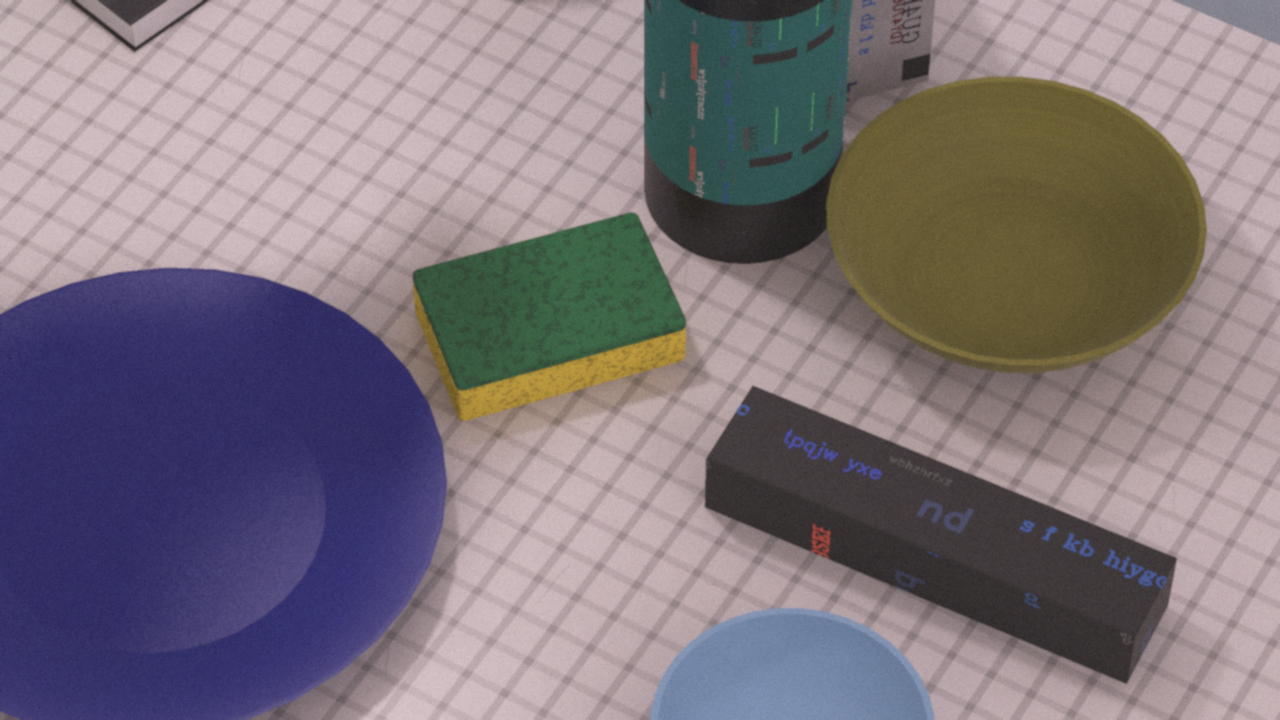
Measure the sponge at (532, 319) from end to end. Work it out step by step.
True span ~ 10.6 cm
Edge pixels: (430, 348), (668, 282)
Apparent span = sqrt((668 - 430)**2 + (348 - 282)**2) = 247 px
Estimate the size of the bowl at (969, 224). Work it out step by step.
True span ~ 16.3 cm
Edge pixels: (827, 224), (1206, 224)
Apparent span = 1206 - 827 = 379 px
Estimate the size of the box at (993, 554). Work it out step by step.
True span ~ 19.5 cm
Edge pixels: (718, 439), (1158, 623)
Apparent span = sqrt((1158 - 718)**2 + (623 - 439)**2) = 477 px
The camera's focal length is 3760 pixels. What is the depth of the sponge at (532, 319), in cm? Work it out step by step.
Distance from the camera = focal length * true span / apparent span = 3760 * 10.6 / 247 = 161.4 cm
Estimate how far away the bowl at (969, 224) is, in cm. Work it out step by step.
Distance from the camera = focal length * true span / apparent span = 3760 * 16.3 / 379 = 161.7 cm
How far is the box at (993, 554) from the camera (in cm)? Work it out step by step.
Distance from the camera = focal length * true span / apparent span = 3760 * 19.5 / 477 = 153.7 cm
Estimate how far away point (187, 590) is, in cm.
154.5
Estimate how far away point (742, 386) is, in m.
1.616
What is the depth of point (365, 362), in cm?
160.2
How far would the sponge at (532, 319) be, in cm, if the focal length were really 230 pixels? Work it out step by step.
Distance from the camera = focal length * true span / apparent span = 230 * 10.6 / 247 = 9.9 cm
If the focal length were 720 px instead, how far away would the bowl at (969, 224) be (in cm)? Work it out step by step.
Distance from the camera = focal length * true span / apparent span = 720 * 16.3 / 379 = 31.0 cm
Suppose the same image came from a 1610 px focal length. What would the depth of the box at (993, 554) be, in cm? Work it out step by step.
Distance from the camera = focal length * true span / apparent span = 1610 * 19.5 / 477 = 65.8 cm
